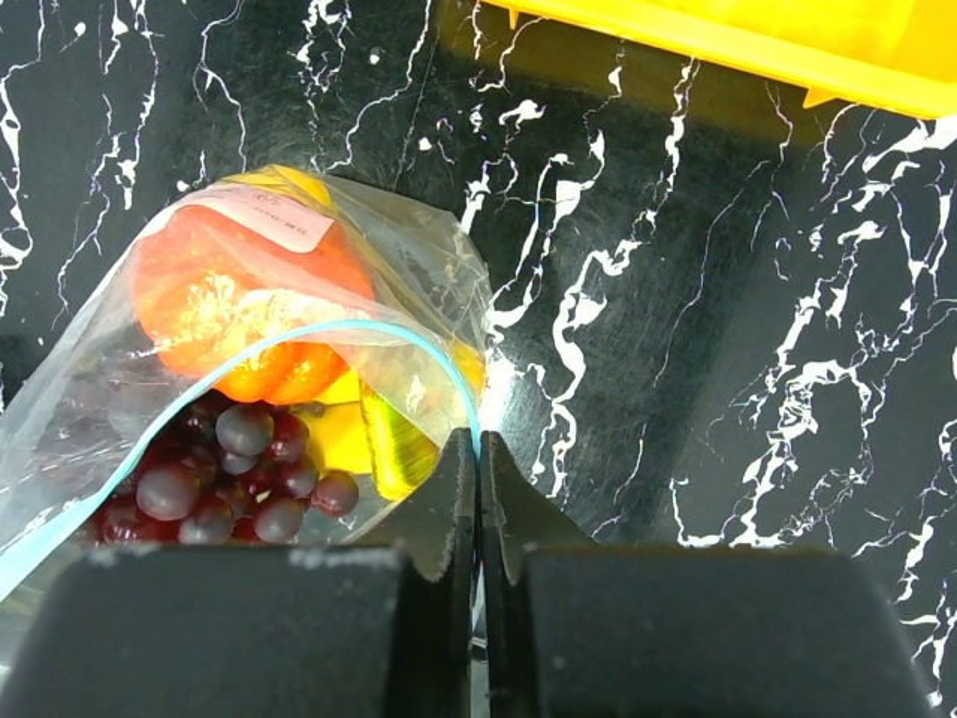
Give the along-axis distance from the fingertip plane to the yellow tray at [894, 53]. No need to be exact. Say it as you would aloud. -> twenty-one centimetres
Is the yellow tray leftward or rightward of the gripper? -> right
